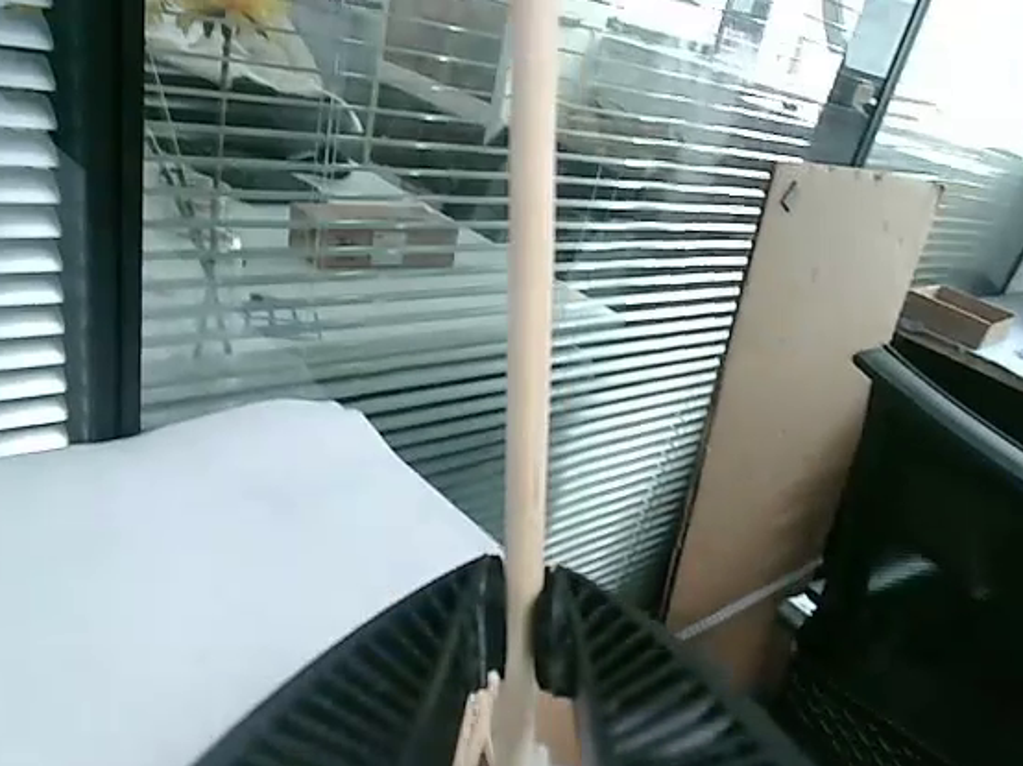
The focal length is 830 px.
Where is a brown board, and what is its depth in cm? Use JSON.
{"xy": [842, 231], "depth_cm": 113.4}
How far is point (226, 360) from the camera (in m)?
0.693
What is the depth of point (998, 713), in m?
0.630
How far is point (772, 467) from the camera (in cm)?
126.5
